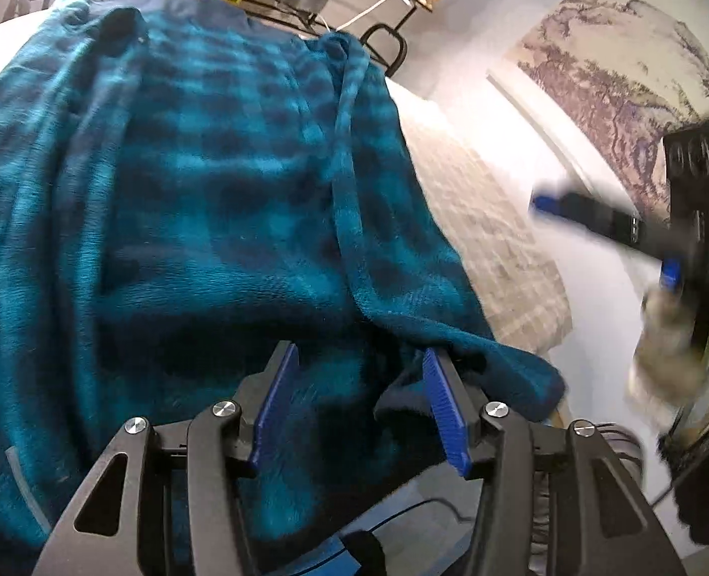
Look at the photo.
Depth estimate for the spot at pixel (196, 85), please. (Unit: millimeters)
205 mm from the camera.

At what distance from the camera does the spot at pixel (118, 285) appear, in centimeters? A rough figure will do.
Close to 11 cm.

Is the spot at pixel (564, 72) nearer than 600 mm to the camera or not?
no

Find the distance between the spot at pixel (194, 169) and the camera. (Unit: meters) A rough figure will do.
0.17 m, roughly.

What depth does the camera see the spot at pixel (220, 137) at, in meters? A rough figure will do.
0.19 m from the camera.

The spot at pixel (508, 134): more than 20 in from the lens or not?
yes

